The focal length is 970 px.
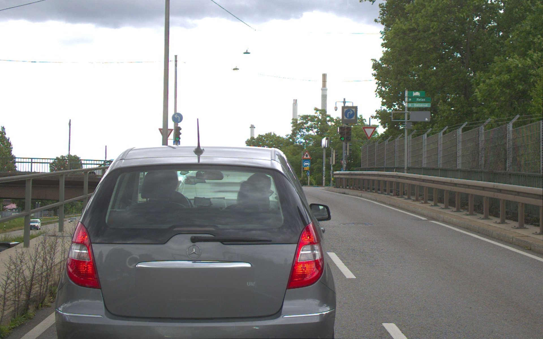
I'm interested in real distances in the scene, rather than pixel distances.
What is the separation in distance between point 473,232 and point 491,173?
4798mm

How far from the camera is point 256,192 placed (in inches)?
231

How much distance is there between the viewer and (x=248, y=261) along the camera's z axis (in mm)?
5697

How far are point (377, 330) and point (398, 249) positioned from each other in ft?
23.3

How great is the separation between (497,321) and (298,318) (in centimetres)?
390

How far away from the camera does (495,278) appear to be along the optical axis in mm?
12065

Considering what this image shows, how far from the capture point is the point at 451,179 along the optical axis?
80.8 ft

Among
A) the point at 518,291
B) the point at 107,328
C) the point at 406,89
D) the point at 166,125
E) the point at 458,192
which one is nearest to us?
the point at 107,328

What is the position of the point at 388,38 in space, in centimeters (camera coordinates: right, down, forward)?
(437, -467, 3579)

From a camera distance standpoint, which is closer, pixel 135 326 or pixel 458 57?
pixel 135 326

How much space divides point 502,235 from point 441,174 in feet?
39.0

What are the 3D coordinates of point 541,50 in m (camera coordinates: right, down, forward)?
(8.99, -3.79, 32.07)

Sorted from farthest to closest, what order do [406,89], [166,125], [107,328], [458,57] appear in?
[166,125]
[406,89]
[458,57]
[107,328]

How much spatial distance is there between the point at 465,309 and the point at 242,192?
4622mm

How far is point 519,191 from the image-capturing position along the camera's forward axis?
18389 millimetres

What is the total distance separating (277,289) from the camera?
5744mm

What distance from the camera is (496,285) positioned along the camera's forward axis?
11504mm

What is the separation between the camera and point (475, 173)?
997 inches

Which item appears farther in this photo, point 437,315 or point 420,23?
point 420,23

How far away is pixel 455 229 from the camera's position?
20.1 m

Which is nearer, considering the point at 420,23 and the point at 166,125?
the point at 420,23

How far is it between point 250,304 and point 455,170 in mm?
22768

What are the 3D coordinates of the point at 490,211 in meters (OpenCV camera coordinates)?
(5.33, 1.10, 23.39)
